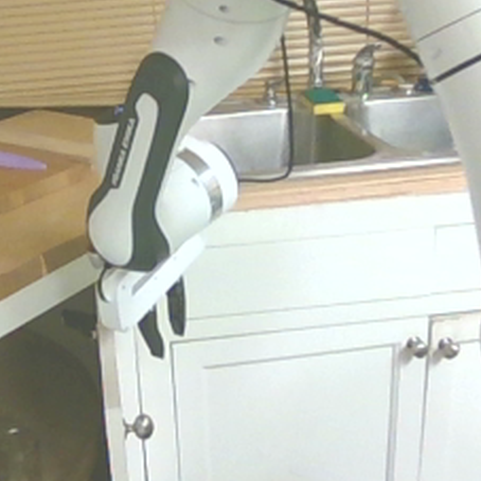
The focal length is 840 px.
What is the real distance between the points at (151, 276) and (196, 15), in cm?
40.3
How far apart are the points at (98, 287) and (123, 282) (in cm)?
3.2
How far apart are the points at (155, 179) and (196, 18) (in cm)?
15.8
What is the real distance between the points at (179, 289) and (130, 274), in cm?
12.8
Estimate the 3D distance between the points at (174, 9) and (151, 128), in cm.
10.9
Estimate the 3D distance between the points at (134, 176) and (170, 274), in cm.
28.7
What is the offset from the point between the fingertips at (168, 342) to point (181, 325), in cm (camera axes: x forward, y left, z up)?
0.4, -1.7, 2.3
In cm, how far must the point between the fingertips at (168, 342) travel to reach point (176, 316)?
3.6
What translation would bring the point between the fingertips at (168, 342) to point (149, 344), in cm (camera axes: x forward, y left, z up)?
-3.1, 2.6, 0.2
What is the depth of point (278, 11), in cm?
71.8
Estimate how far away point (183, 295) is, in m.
1.12
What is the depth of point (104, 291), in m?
0.99
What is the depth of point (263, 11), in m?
0.71
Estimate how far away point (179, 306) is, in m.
1.12
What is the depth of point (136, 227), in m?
0.84
